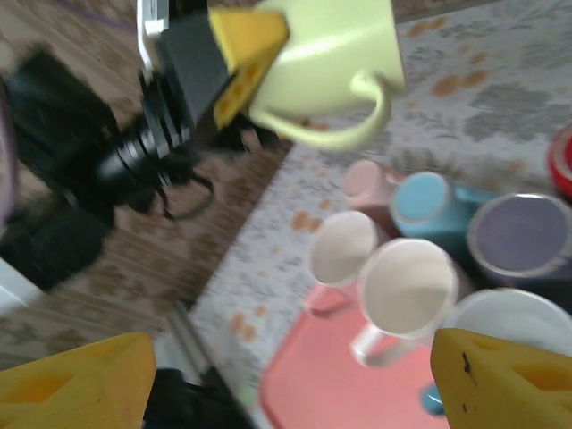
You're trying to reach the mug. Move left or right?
right
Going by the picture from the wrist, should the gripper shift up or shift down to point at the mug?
up
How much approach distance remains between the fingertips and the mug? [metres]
0.128 m
